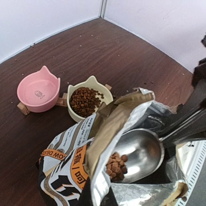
(1) How far back from the point at (65, 181) is the point at (20, 72) along the optical axis?
Solution: 34.1 centimetres.
(2) Quick one: depth of the point at (133, 179)?
Solution: 13.9 centimetres.
(3) distance from the point at (110, 77) to the scoop @ (143, 150)?
Solution: 39.6 centimetres.
(4) I'd like the distance from the camera to the scoop @ (143, 150).
Solution: 15.4 centimetres.
(5) how far away is the point at (110, 77) from the camera in this shot
Solution: 52.2 centimetres.
(6) Which is more close to camera, the point at (13, 107) or the point at (65, 180)?
Solution: The point at (65, 180).
(7) So how far away from us is the point at (91, 188) in this picture?
Solution: 7.1 centimetres.
